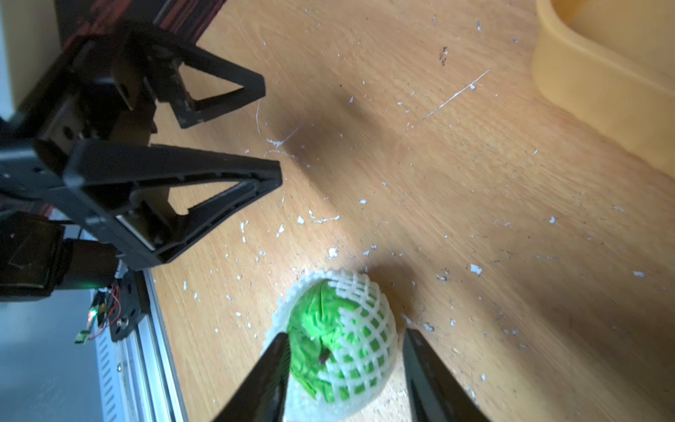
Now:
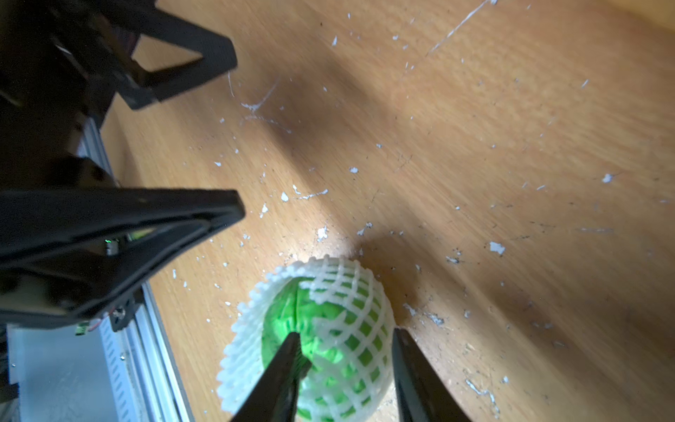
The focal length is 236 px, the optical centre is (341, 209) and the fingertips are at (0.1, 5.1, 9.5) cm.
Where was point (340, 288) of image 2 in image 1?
[356, 290]
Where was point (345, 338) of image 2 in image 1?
[361, 327]
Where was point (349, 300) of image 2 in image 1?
[363, 299]
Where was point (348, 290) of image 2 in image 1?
[362, 293]
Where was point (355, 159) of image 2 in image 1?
[364, 193]
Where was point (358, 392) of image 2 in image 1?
[368, 372]
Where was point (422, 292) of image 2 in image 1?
[417, 304]
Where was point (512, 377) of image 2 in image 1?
[488, 376]
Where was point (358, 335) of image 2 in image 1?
[370, 326]
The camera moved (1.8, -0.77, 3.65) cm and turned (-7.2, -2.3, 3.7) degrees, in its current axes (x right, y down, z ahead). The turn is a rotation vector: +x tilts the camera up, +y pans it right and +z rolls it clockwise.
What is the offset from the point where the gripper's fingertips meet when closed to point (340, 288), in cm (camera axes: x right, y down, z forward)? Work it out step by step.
Match in image 1: (356, 290)
Lens distortion: small
Corrected for the turn = (356, 290) rotated by (7.2, 2.3, -3.7) degrees = (369, 257)
Disparity in y = 257 - 288 = -31 px
Pixels from centre = 257 - 209 = 48 px
Depth = (focal length · move down - pixels from centre · move ahead) / disparity = (236 · (-0.77) - 48 · 3.65) / (-31) = (-181.72 - 175.2) / (-31) = -356.92 / (-31) = 11.5 cm
Right of the camera ≈ 0.0 cm
Down from the camera ≈ 3.6 cm
Offset = (right, down, depth) - fingertips = (0.0, 3.6, 11.5) - (0.1, 5.1, 9.5) = (-0.1, -1.5, 2.0) cm
Between the fingers? no
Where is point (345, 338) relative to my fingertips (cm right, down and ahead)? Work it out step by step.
Match in image 1: (361, 327)
Lens distortion: small
Corrected for the turn = (361, 327) rotated by (7.2, 2.3, -3.7) degrees = (376, 291)
Disparity in y = 291 - 338 = -47 px
Pixels from centre = 291 - 209 = 82 px
Depth = (focal length · move down - pixels from centre · move ahead) / disparity = (236 · (-0.77) - 82 · 3.65) / (-47) = (-181.72 - 299.3) / (-47) = -481.02 / (-47) = 10.2 cm
Right of the camera ≈ 0.2 cm
Down from the camera ≈ 5.2 cm
Offset = (right, down, depth) - fingertips = (0.2, 5.2, 10.2) - (0.1, 5.1, 9.5) = (0.1, 0.1, 0.7) cm
Between the fingers? maybe
